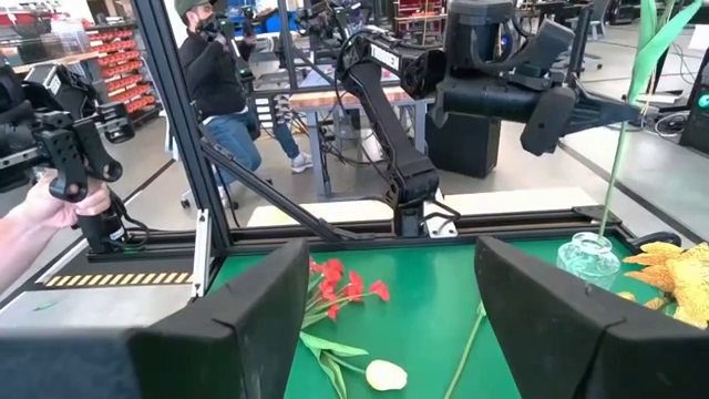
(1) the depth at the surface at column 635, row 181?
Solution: 2.48 meters
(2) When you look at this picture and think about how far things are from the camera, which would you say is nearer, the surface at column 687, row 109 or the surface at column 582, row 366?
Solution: the surface at column 582, row 366
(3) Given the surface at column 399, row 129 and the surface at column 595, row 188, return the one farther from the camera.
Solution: the surface at column 595, row 188
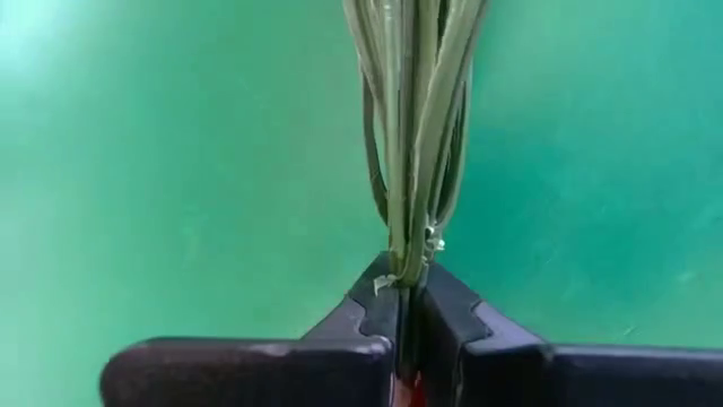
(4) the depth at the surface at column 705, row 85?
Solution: 0.10 meters
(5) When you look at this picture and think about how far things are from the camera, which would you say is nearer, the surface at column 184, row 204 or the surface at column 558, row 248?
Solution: the surface at column 558, row 248
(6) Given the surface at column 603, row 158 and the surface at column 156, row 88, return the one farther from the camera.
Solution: the surface at column 156, row 88
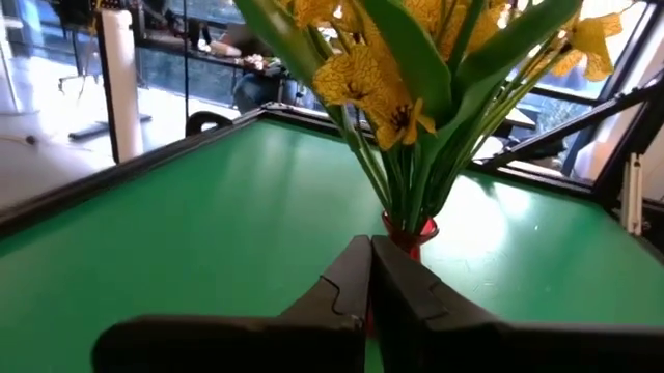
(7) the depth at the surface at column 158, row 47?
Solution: 2.02 meters
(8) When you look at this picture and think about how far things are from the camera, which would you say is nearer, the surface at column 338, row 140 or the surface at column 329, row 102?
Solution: the surface at column 329, row 102
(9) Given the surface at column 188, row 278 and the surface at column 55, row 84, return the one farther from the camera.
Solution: the surface at column 55, row 84
